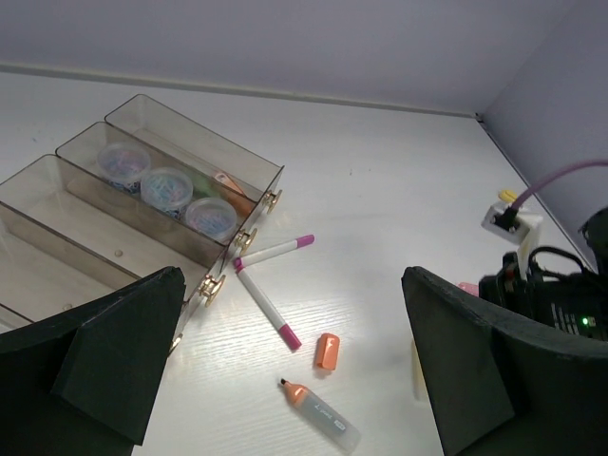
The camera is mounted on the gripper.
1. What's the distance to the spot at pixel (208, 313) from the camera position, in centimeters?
42 centimeters.
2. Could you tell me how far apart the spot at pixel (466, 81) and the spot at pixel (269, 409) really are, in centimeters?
85 centimeters.
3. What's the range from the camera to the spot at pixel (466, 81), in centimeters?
88 centimeters.
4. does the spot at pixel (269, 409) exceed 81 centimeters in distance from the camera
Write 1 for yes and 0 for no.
0
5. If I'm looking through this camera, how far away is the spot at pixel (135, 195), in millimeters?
440 millimeters.
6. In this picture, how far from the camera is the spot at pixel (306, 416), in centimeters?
39 centimeters.
